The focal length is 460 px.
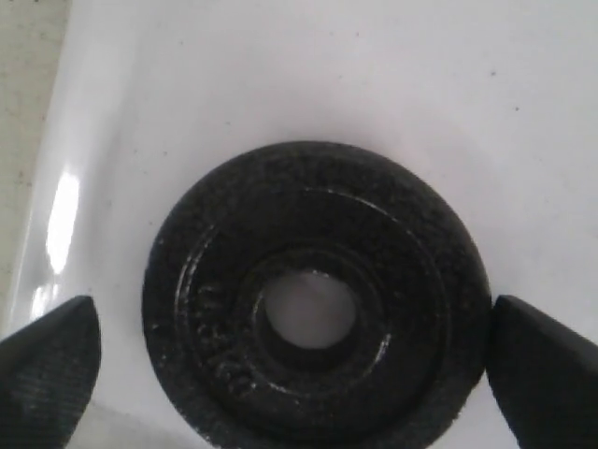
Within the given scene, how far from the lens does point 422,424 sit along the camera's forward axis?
111mm

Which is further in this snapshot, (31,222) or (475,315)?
(31,222)

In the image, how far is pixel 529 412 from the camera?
3.95 inches

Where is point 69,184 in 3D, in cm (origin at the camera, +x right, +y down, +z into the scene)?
(-6.3, -0.5, 12.9)

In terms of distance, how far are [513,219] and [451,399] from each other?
0.049 metres

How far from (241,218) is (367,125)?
4.3 cm

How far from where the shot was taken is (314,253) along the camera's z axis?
0.108 m

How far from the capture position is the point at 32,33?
13.2 centimetres

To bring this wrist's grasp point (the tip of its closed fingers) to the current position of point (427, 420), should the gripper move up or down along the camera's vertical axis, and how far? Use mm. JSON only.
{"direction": "down", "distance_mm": 19}

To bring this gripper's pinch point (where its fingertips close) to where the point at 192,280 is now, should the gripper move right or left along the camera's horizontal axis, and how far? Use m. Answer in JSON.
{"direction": "left", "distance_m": 0.024}

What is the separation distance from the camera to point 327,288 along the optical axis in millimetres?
125

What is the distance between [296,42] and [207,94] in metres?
0.028

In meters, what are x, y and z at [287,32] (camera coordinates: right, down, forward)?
(-0.003, -0.045, 0.122)

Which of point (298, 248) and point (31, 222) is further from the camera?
point (31, 222)

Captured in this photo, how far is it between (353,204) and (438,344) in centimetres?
3.9

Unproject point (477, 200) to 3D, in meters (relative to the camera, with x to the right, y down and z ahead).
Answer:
(0.048, -0.001, 0.124)

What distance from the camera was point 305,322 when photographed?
0.414 feet

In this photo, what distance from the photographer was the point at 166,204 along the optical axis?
13.3 centimetres

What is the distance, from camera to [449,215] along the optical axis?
0.350 feet

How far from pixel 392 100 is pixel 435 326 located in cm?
5.8

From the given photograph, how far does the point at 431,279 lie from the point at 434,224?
0.013 meters

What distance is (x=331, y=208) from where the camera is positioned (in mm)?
106

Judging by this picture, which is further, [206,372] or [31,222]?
[31,222]

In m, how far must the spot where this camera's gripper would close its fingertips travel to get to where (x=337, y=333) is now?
0.013

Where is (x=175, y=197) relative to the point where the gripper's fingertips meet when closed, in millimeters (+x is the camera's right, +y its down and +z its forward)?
(-34, -34, 12)
